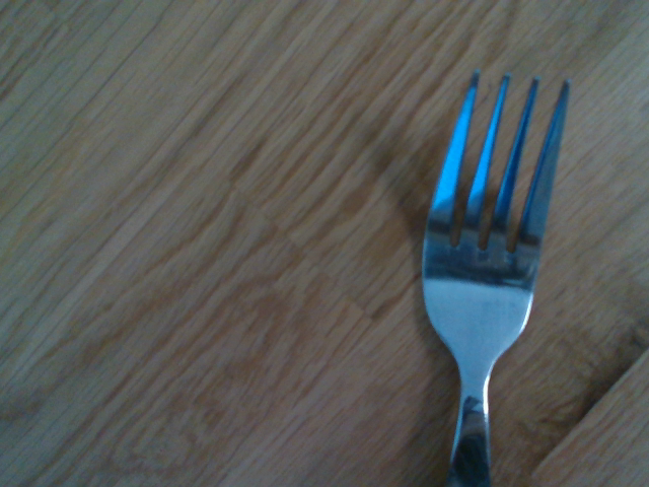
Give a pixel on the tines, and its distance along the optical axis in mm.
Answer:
(514, 163), 151 mm

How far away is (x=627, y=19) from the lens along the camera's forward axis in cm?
15.5

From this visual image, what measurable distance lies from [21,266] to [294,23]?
8.8 centimetres

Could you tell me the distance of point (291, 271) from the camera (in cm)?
14.9

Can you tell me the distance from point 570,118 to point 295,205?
0.233 feet

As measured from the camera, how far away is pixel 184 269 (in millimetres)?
148

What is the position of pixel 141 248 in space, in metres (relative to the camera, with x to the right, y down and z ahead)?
(-0.044, 0.002, 0.148)

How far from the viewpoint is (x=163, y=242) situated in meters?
0.148

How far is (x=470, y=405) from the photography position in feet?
0.467

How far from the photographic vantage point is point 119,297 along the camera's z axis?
147mm

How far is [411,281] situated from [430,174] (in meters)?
0.027

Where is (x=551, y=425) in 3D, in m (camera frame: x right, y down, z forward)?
(0.053, 0.044, 0.147)

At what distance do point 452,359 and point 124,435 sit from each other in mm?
79

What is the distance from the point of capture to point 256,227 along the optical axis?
5.87 inches

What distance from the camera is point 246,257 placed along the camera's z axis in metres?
0.149
